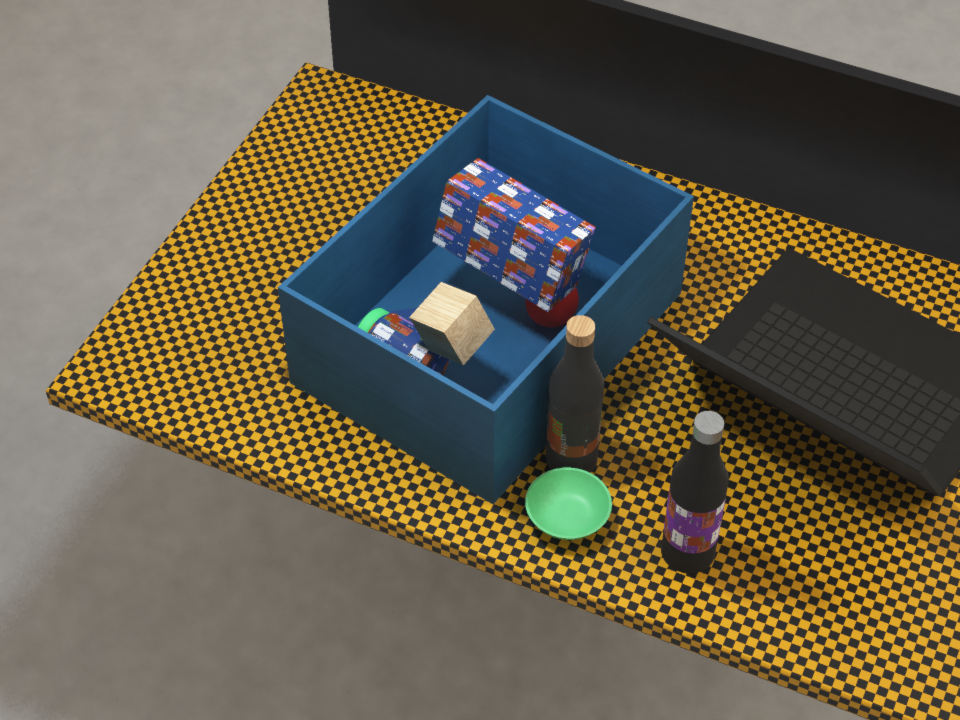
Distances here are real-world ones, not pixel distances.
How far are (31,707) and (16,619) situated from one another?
165mm

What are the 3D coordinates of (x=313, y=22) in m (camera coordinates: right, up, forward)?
(-0.357, 0.724, 3.765)

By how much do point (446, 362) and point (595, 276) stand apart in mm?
249

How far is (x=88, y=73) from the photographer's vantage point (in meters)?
3.66

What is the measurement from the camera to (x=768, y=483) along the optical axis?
6.576 ft

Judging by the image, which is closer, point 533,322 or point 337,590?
point 533,322

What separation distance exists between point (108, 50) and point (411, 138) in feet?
5.06

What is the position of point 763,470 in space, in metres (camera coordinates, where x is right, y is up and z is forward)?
(0.326, -0.127, 2.016)

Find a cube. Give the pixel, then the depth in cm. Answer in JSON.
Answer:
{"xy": [452, 323], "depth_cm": 196.3}

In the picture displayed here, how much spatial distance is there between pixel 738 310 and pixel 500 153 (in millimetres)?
360

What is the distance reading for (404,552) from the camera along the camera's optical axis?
2.89m

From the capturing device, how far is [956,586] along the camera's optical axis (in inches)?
75.42

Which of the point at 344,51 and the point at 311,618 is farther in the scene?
the point at 311,618

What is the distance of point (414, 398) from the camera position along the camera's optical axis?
1940 mm

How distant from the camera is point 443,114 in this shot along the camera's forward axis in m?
2.40

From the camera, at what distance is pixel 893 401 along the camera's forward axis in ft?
6.78

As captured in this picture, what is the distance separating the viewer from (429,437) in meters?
1.98

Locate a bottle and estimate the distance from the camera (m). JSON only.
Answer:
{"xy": [696, 499], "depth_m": 1.820}

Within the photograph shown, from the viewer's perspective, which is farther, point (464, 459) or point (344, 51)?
point (344, 51)
